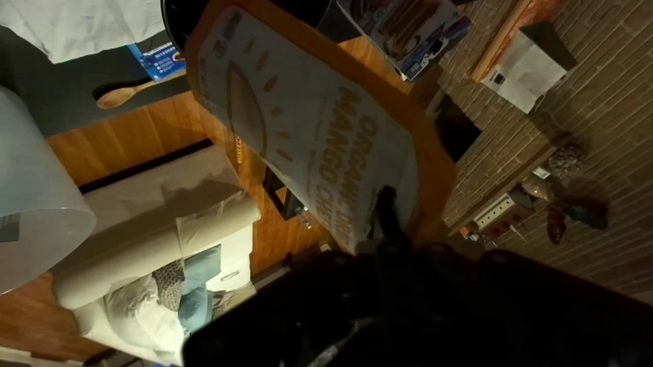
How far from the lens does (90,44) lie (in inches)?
28.47

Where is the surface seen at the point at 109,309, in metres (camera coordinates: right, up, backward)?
(-1.189, -0.668, -2.028)

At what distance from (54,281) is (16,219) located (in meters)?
1.454

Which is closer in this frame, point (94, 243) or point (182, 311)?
point (94, 243)

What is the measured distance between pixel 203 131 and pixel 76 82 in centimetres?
175.7

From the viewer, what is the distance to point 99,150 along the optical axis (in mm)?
2134

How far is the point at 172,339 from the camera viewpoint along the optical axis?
249.1cm

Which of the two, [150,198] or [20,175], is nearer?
[20,175]

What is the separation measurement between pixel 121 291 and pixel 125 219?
41.3 centimetres

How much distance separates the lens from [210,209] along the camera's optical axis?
7.181 feet

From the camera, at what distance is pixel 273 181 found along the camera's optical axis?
11.301ft

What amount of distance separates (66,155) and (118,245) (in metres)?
0.561

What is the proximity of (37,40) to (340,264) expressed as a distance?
0.814 metres

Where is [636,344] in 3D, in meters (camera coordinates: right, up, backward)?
(0.072, -0.037, -0.087)

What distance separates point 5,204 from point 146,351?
2.235 metres

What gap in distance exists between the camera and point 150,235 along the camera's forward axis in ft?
6.799

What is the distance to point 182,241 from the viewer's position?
6.837 ft

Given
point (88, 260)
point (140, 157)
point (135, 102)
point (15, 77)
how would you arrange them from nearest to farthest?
point (15, 77), point (135, 102), point (88, 260), point (140, 157)

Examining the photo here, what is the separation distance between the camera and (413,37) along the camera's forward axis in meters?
0.933

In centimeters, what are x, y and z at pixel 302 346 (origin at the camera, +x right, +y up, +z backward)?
(-0.8, -4.5, -10.4)

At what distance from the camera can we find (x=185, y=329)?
262.9 centimetres

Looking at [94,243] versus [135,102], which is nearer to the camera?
[135,102]

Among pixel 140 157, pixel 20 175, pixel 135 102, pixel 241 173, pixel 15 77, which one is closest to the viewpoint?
pixel 20 175
